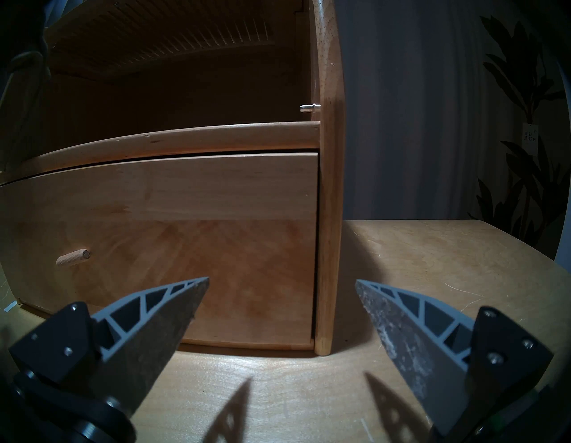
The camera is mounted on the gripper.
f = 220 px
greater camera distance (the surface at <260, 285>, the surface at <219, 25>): The surface at <219, 25>.
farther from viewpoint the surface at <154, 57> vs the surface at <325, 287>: The surface at <154, 57>.
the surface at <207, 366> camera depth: 0.155 m.
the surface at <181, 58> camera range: 0.307 m.
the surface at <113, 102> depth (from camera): 0.371 m.
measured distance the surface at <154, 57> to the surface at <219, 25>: 0.131 m.
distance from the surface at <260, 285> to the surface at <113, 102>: 0.483 m.
